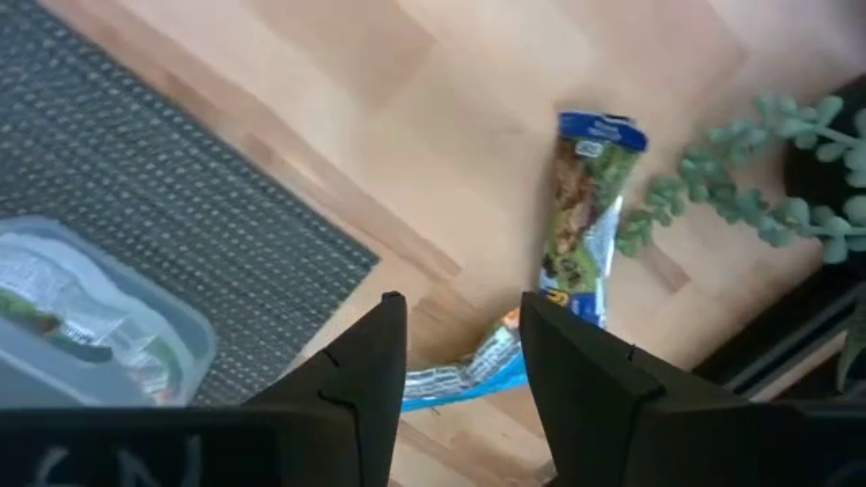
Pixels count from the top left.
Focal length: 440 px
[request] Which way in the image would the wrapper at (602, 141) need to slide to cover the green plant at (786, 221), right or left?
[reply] Right.
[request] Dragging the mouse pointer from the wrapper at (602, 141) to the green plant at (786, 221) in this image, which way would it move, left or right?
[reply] Right.
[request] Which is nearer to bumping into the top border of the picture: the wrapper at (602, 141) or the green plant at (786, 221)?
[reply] The wrapper.
